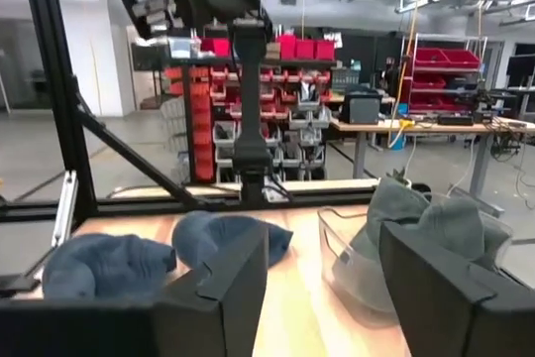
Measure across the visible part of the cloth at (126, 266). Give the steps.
Physical span ≈ 18.4 cm
Edge pixels: (46, 266), (175, 266)
Span in pixels = 175 - 46 = 129 px
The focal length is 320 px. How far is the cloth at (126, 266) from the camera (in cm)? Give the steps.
Distance = focal length * physical span / span in pixels = 320 * 18.4 / 129 = 45.6 cm
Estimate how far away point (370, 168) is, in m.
3.66
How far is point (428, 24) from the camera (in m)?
5.11
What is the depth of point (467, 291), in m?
0.06
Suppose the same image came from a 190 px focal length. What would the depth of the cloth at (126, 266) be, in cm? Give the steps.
Distance = focal length * physical span / span in pixels = 190 * 18.4 / 129 = 27.1 cm
